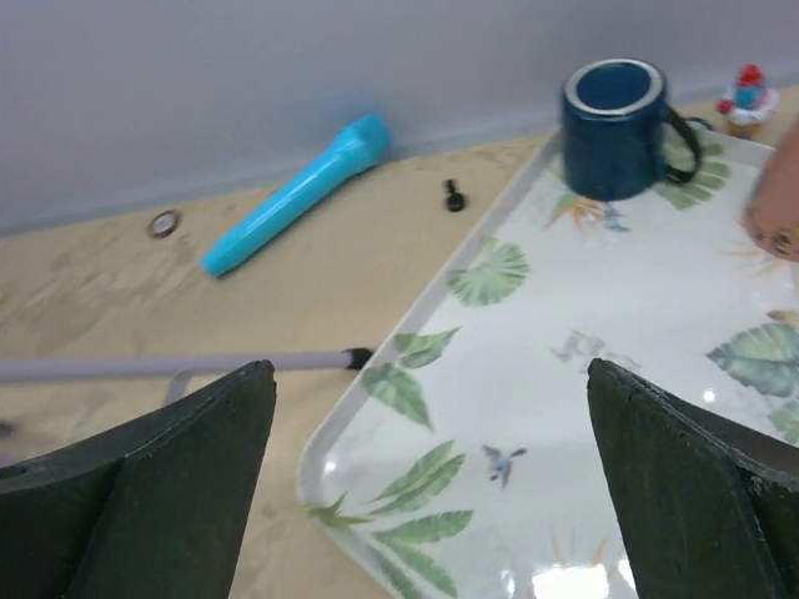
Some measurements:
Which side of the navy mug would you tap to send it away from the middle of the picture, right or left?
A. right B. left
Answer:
B.
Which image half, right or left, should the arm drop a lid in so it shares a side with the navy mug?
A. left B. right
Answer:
B.
